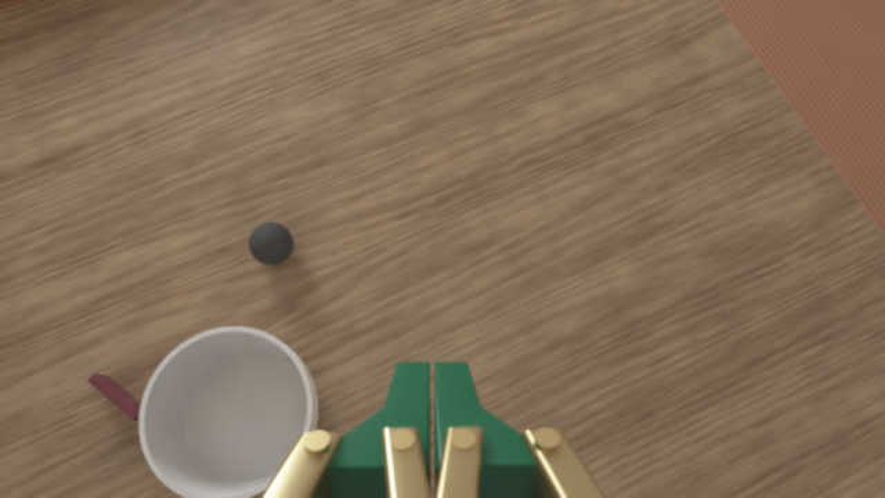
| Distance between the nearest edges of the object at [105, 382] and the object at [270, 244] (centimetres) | 15.7 |
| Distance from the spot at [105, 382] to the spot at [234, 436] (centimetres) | 11.7 |
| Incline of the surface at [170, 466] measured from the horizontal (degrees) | 87 |
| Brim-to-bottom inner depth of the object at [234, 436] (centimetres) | 6.1 |
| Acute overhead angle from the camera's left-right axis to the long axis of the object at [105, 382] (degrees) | 37 |
